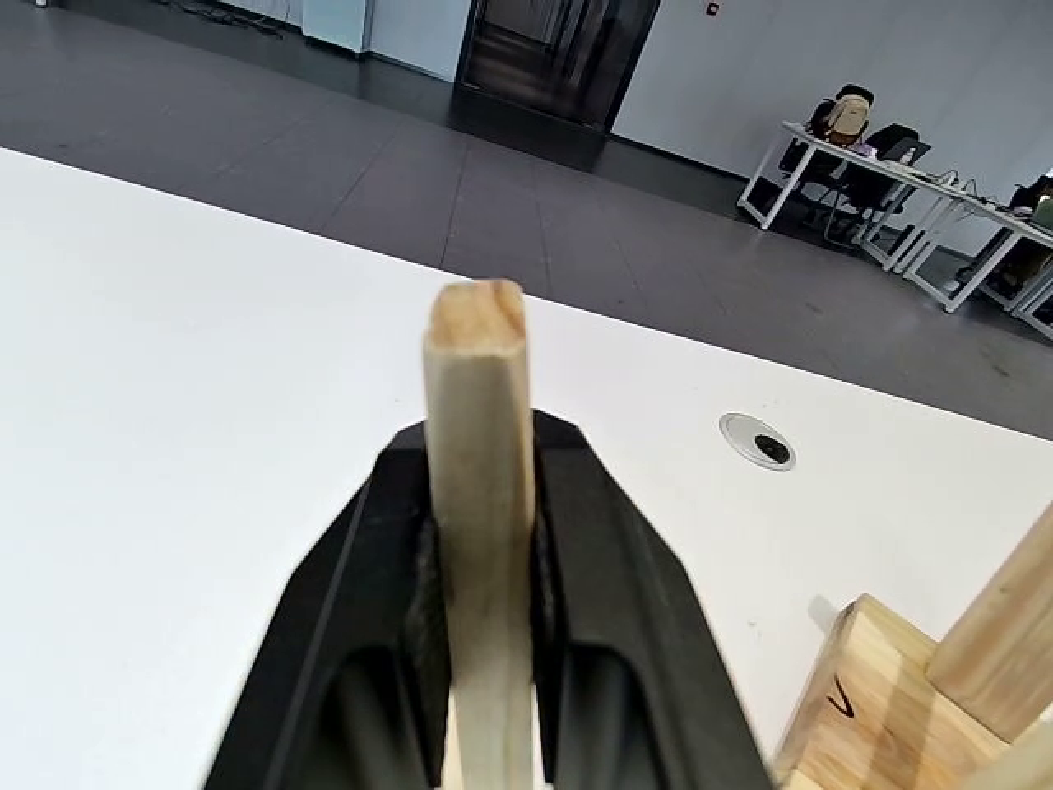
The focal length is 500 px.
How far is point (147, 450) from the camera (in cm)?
24.6
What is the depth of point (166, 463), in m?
0.244
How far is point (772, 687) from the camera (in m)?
0.250
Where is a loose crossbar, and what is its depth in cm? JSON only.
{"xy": [479, 412], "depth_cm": 6.2}
